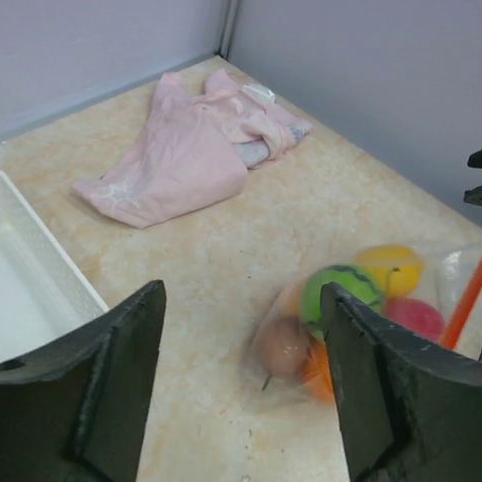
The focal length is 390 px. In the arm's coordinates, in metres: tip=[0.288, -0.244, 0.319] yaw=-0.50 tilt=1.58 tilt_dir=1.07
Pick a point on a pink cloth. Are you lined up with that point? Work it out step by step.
Pink cloth: at (183, 166)
Going straight down, the gripper lands at: (182, 460)
Offset right in the picture ≈ -0.040 m
Offset up in the picture ≈ 0.344 m
Picture right, in the arm's axes = (cos(yaw), sin(yaw)) = (cos(-0.50), sin(-0.50)) = (0.878, -0.479)
Picture up, in the arm's axes = (-sin(yaw), cos(yaw)) = (0.479, 0.878)
Move = offset right × picture right + offset up × picture up = -0.040 × (0.878, -0.479) + 0.344 × (0.479, 0.878) = (0.130, 0.321) m
Target = tip + move = (0.288, -0.244) + (0.130, 0.321) = (0.418, 0.077) m
Distance to move = √(0.130² + 0.321²) = 0.346 m
Lined up (within 0.02 m)? 0.346 ≥ 0.02, so no
